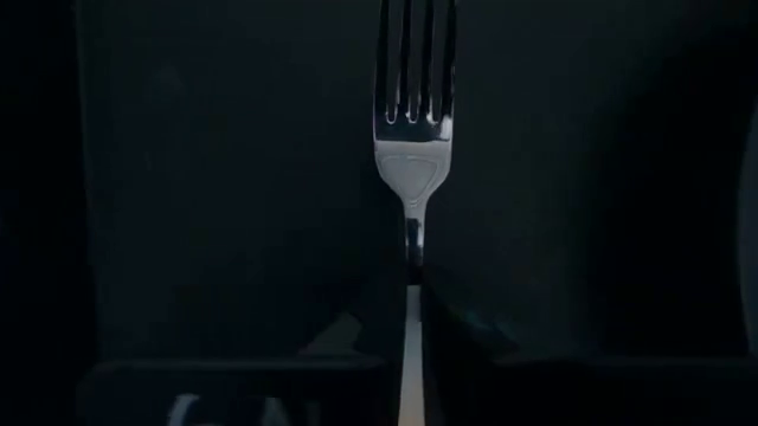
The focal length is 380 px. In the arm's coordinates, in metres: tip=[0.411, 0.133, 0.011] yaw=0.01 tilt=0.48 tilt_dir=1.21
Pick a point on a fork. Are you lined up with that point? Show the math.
Fork: pixel (412, 178)
Where the gripper would land: (406, 280)
Offset right in the image ≈ -0.003 m
Offset up in the image ≈ 0.029 m
Image right, in the arm's axes = (cos(yaw), sin(yaw)) = (cos(0.01), sin(0.01)) = (1.000, 0.010)
Image up, in the arm's axes = (-sin(yaw), cos(yaw)) = (-0.010, 1.000)
Move = offset right × image right + offset up × image up = -0.003 × (1.000, 0.010) + 0.029 × (-0.010, 1.000) = (-0.003, 0.029) m
Target = tip + move = (0.411, 0.133) + (-0.003, 0.029) = (0.408, 0.162) m
Length of the move = √((-0.003)² + 0.029²) = 0.029 m
Lined up (within 0.02 m)? 0.029 ≥ 0.02, so no
